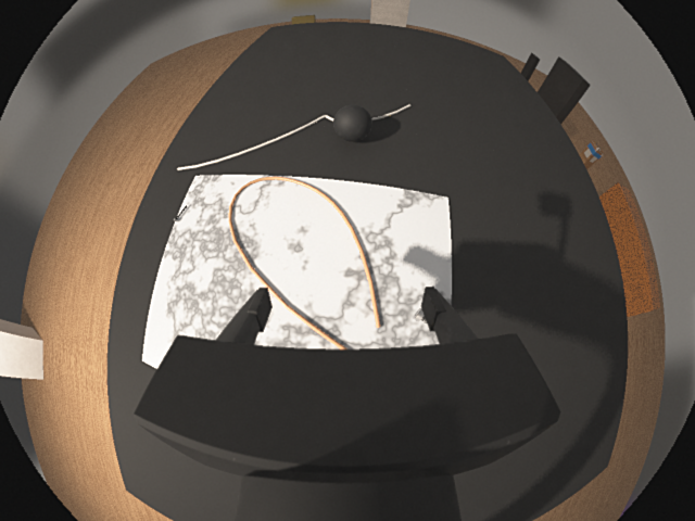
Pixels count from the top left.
the camera and point (476, 265) more than 0.2 m apart? Reply YES or NO. -> YES
Estimate how far from the lens point (413, 190) is. -> 0.293 m
Which one is more distant from the lens: point (517, 272) or point (327, 119)? -> point (327, 119)
Could you estimate how far point (173, 202) is from the camera? -> 0.287 m
Camera distance of point (230, 147)? -> 0.320 m
